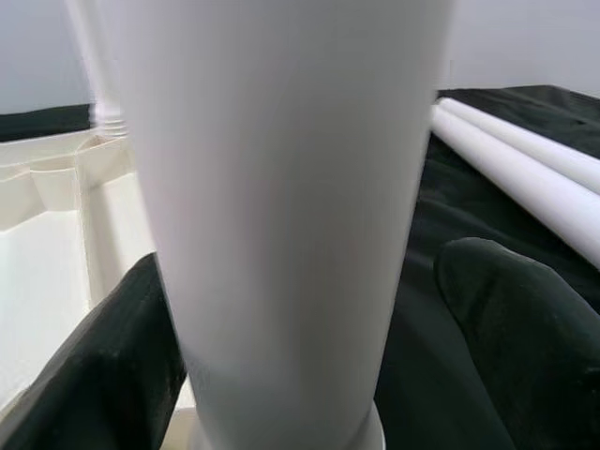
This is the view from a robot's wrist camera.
Q: what depth is the spot at pixel column 517, row 111 at
A: 52.3 centimeters
Q: Checking: how far is the spot at pixel column 210, row 419 from my camera right now?
A: 7.5 centimeters
Q: How far away from the viewer does the spot at pixel column 219, row 427 sit?
A: 7.4 centimeters
Q: Say the depth of the spot at pixel column 525, row 417.
A: 6.5 centimeters
Q: Estimate the camera's range to the spot at pixel column 562, row 94.
A: 58.5 centimeters
Q: What depth does the camera see the spot at pixel column 489, row 368 at?
A: 7.3 centimeters
Q: Along the viewing direction, how far away is the spot at pixel column 514, row 292?
A: 7.0 centimeters
